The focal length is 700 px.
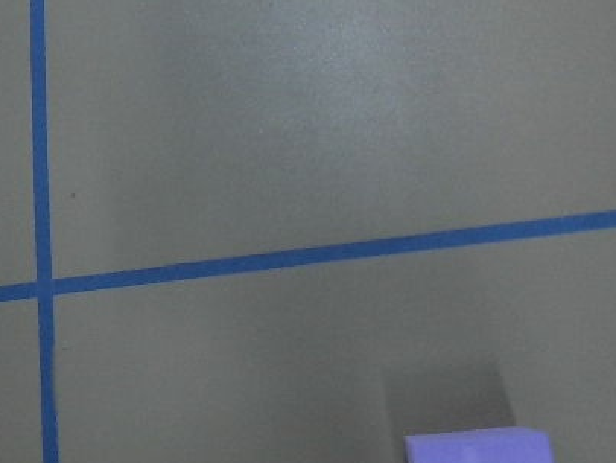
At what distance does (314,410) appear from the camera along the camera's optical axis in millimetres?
389

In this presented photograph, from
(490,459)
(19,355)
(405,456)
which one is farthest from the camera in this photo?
(19,355)

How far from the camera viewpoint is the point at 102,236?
1.379 feet

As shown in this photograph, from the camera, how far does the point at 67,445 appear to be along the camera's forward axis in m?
0.39

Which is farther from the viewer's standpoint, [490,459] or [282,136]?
[282,136]

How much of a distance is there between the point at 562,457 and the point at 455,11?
0.26m

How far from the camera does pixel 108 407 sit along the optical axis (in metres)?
0.40

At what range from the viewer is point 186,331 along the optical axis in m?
0.40

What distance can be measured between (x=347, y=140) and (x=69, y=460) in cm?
24.8

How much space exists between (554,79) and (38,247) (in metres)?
0.32

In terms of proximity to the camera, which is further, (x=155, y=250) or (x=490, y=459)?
(x=155, y=250)

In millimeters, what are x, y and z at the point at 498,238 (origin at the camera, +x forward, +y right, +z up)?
(405, 107, -4)

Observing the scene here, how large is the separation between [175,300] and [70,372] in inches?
2.96

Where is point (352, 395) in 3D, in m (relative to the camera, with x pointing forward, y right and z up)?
(0.389, 0.024, -0.091)

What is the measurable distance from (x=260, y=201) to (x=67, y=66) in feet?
0.52

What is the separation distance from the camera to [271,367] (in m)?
0.40

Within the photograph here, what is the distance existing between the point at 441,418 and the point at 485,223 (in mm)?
112

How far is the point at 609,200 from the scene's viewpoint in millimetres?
406

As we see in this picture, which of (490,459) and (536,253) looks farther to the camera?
(536,253)

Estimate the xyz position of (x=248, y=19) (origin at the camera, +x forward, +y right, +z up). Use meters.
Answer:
(0.447, -0.038, 0.133)

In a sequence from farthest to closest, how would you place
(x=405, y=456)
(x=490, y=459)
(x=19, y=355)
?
(x=19, y=355) → (x=405, y=456) → (x=490, y=459)

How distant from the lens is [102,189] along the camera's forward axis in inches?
16.82

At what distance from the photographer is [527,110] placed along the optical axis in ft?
1.38
